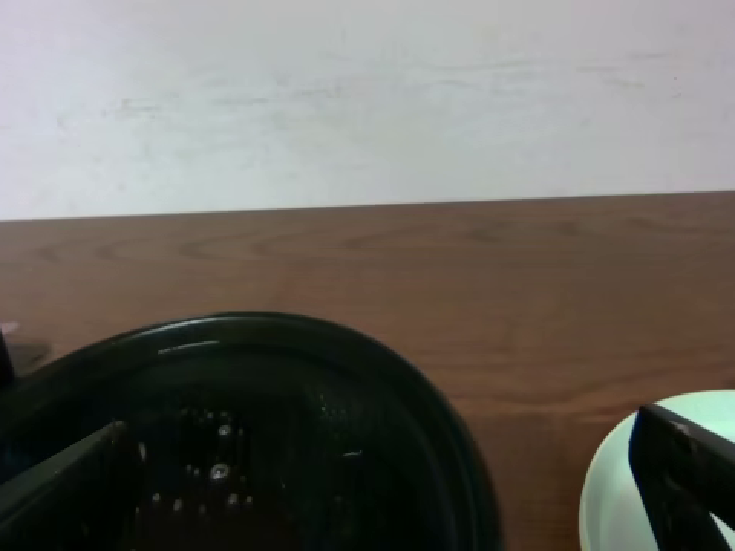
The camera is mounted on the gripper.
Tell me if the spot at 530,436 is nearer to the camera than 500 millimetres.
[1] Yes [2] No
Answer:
[1]
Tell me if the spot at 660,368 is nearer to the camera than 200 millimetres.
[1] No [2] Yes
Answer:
[1]
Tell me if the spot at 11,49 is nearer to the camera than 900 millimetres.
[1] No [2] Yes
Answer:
[2]
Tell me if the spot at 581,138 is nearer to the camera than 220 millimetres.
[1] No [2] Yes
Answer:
[1]
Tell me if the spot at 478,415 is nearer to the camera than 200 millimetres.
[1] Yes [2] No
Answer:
[2]
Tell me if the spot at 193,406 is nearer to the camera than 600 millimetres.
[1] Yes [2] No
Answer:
[1]
